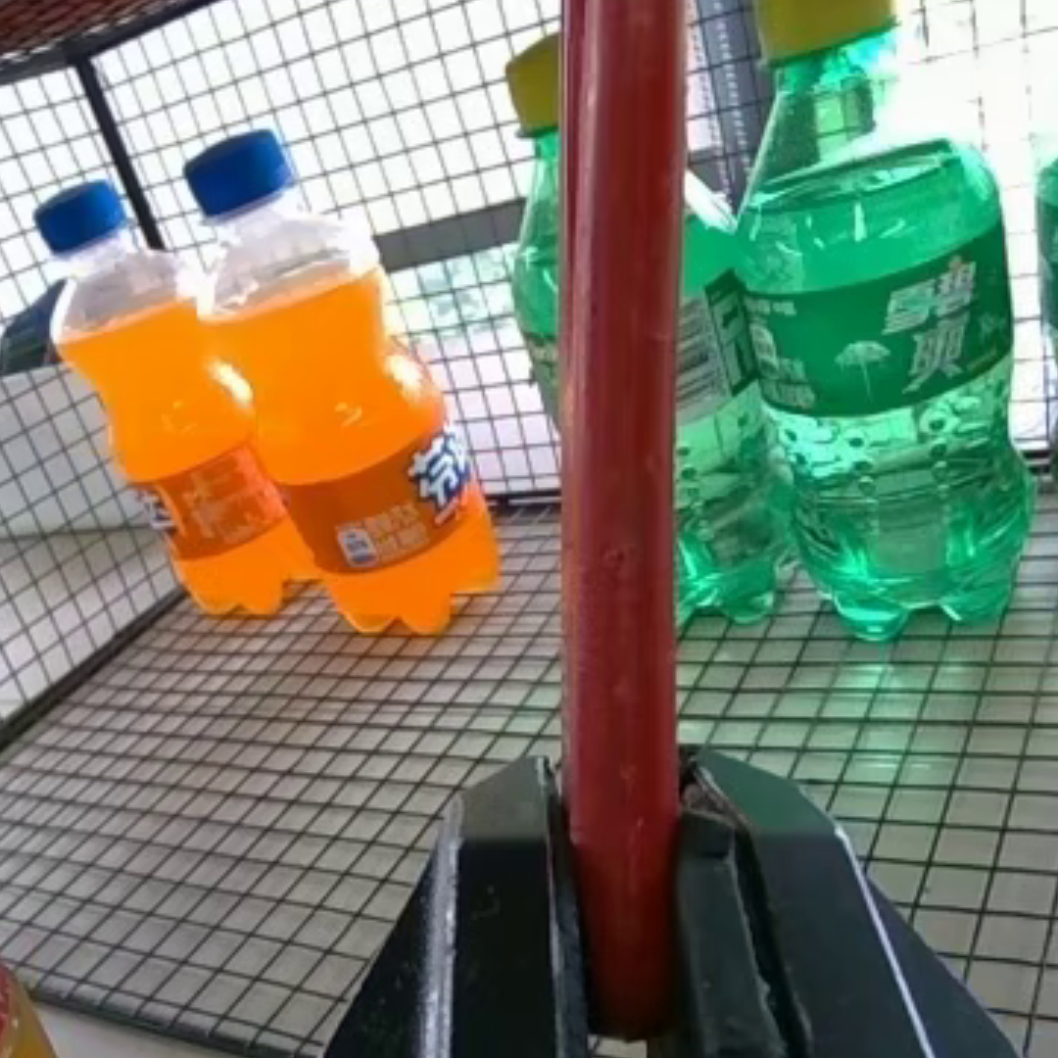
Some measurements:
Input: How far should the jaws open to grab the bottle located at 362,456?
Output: Around 5.1 cm across.
